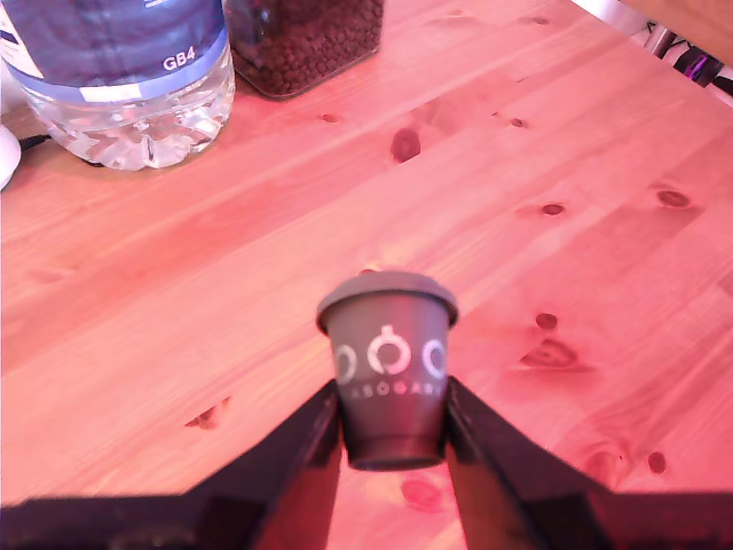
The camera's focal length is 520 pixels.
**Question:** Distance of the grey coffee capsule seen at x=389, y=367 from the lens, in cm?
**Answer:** ~10.9 cm

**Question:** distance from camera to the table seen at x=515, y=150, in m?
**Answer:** ~0.452 m

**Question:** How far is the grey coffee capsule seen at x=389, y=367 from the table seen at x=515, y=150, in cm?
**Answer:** ~38.7 cm

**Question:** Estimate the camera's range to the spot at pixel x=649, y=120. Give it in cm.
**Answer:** ~48.5 cm

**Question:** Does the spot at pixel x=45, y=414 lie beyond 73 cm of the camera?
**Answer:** no

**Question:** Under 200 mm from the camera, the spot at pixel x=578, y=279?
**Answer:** no

